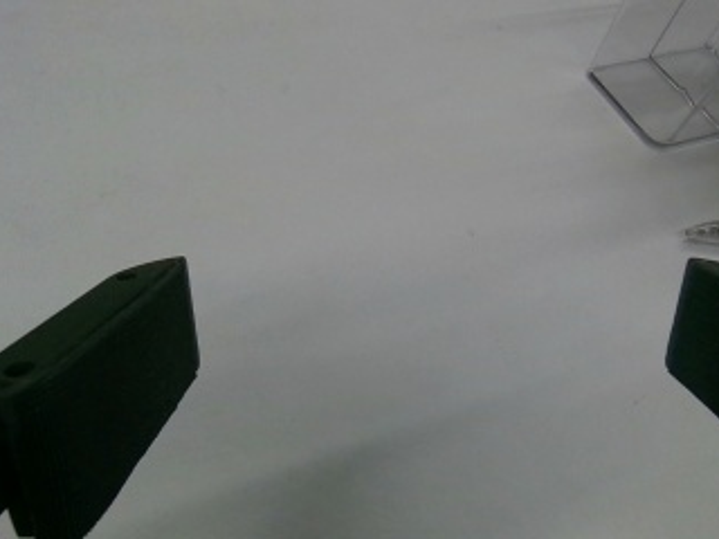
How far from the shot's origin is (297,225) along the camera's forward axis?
7.10 inches

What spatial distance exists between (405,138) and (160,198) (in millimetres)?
100

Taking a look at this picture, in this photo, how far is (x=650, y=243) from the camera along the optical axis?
182mm

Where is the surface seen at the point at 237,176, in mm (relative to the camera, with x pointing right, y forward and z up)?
(-46, 191, 36)

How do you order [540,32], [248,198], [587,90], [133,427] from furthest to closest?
[540,32] → [587,90] → [248,198] → [133,427]

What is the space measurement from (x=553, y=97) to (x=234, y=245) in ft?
0.540

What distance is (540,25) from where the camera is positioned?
258mm

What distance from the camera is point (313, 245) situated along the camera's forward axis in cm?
17.6

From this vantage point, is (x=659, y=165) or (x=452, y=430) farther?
(x=659, y=165)

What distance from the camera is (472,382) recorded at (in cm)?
15.1

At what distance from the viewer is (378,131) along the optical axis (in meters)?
0.209

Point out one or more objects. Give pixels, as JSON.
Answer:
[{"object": "organiser", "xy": [713, 77]}]

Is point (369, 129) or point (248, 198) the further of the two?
point (369, 129)

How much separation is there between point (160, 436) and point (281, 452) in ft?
0.111

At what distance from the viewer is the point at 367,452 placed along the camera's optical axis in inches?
5.50

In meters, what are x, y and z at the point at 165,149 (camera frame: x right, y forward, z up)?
(-0.075, 0.197, 0.047)

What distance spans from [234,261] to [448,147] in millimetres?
100

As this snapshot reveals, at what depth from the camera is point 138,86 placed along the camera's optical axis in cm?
21.5
